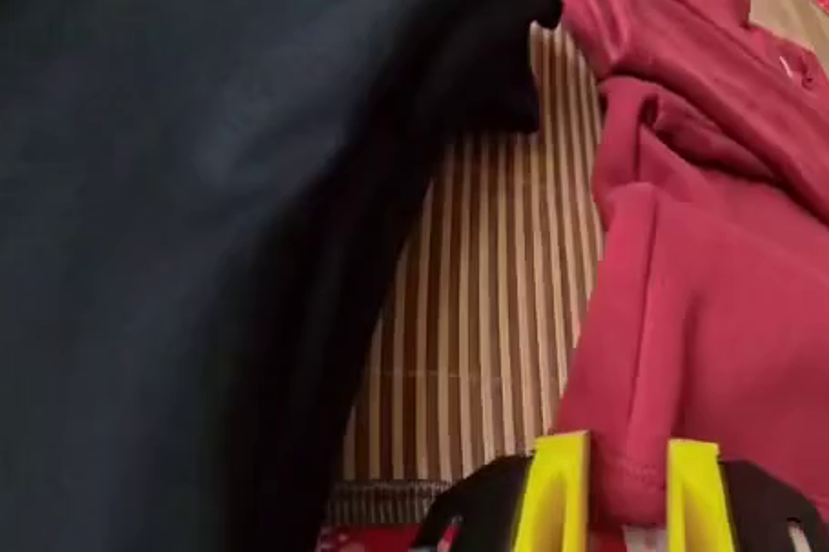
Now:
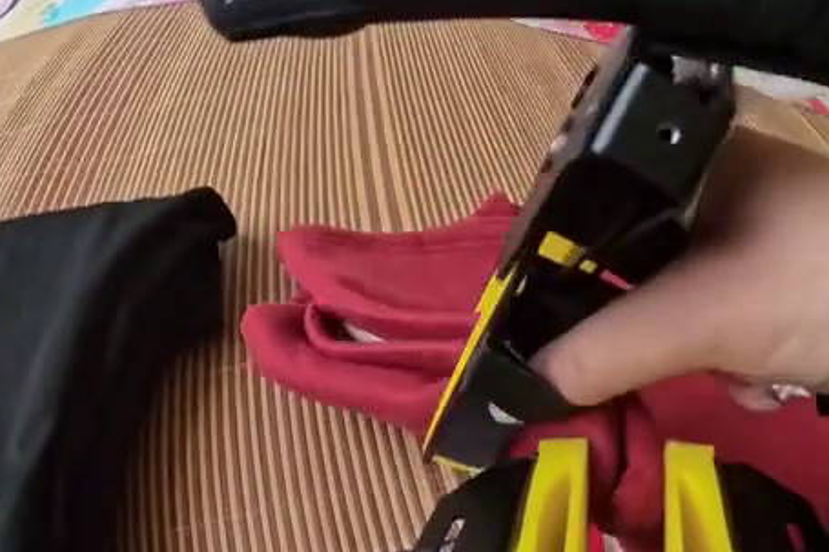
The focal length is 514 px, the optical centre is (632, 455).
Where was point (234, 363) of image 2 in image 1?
[525, 173]
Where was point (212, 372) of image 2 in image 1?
[500, 177]
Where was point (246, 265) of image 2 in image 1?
[547, 69]
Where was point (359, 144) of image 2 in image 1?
out of view
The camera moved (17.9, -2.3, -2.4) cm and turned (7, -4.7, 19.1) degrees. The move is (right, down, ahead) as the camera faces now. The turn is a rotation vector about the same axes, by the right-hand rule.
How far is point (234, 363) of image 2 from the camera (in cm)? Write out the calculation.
In image 1: (525, 173)
Lens distortion: too large to triangulate
Estimated depth ≈ 25.1 cm
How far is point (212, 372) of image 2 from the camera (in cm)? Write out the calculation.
In image 1: (500, 177)
Lens distortion: too large to triangulate
Estimated depth ≈ 24.3 cm
